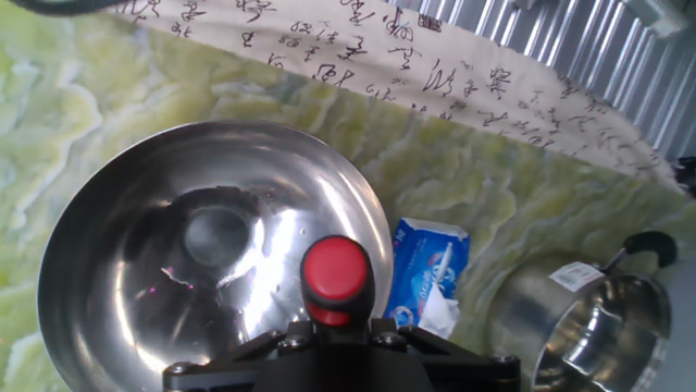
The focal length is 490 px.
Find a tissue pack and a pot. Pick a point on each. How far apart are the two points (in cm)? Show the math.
Tissue pack: pixel (431, 243), depth ≈ 57.7 cm
Pot: pixel (581, 317), depth ≈ 71.5 cm
Offset in the image plane ≈ 26.8 cm
Depth offset = 71.5 - 57.7 = 13.8 cm
Distance = √(offset in the image plane² + depth offset²) = √(26.8² + 13.8²) = 30.1 cm
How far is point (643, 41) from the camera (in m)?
0.681
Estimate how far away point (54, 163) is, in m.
0.437
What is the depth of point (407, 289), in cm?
58.9
